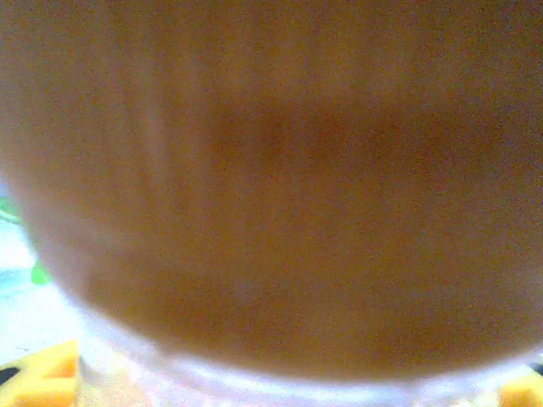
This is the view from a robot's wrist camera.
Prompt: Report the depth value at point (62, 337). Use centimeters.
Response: About 24.0 cm.

